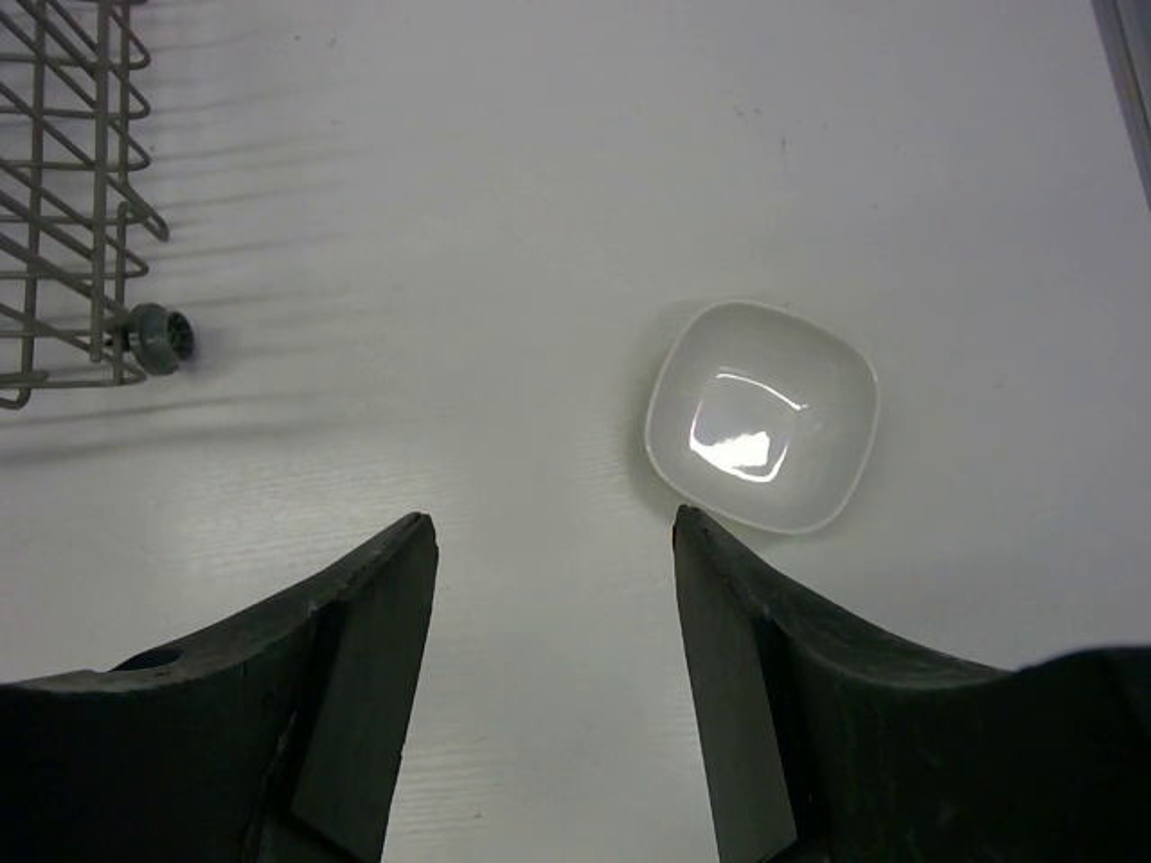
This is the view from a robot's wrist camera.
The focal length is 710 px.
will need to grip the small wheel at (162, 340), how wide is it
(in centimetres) Around 3.0 centimetres across.
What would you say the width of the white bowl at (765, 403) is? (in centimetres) About 11.3 centimetres, judging by the image.
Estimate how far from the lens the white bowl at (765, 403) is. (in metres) Approximately 0.375 metres.
